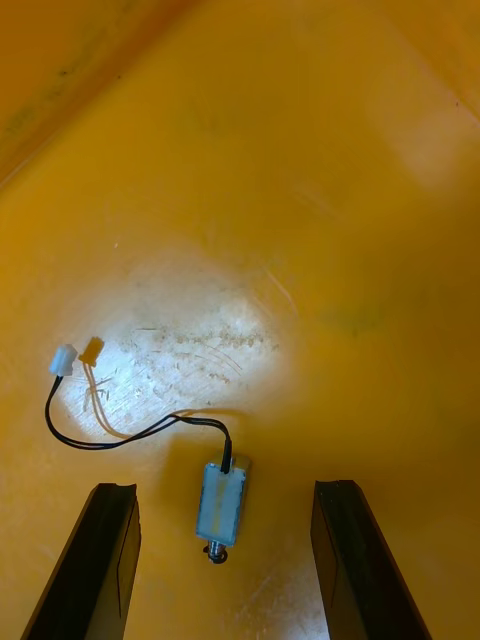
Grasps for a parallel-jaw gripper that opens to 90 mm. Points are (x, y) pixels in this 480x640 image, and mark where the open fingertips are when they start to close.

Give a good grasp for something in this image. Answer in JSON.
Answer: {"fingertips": [[169, 481], [284, 514]]}

